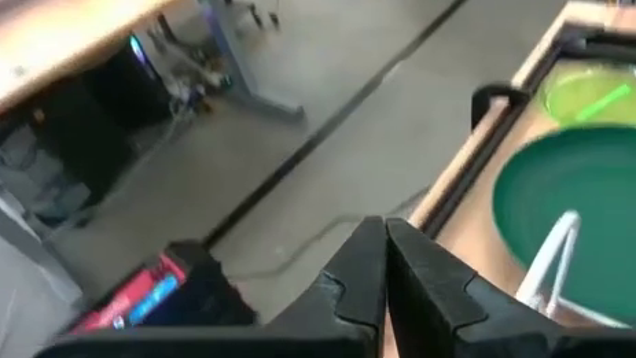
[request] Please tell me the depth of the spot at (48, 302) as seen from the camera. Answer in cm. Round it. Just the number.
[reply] 179
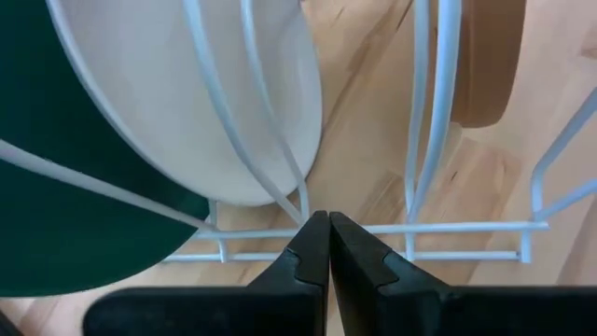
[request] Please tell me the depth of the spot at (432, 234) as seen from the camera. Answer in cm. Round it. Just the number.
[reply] 22
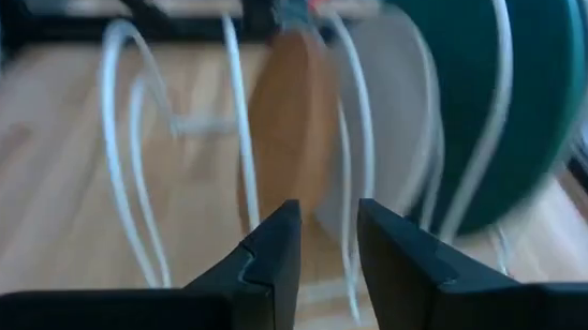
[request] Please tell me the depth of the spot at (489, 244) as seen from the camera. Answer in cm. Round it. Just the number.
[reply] 33
